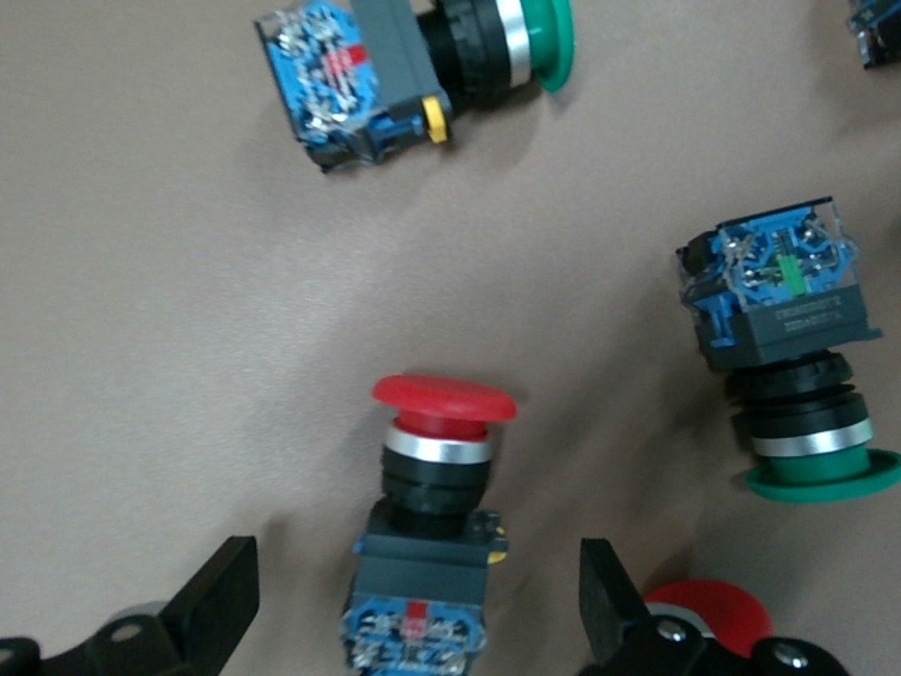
up/down move to align with the red button near (428, 527) (tool frame) - 18 millimeters up
left/right shift for the red button near (428, 527) - 4 millimeters to the right
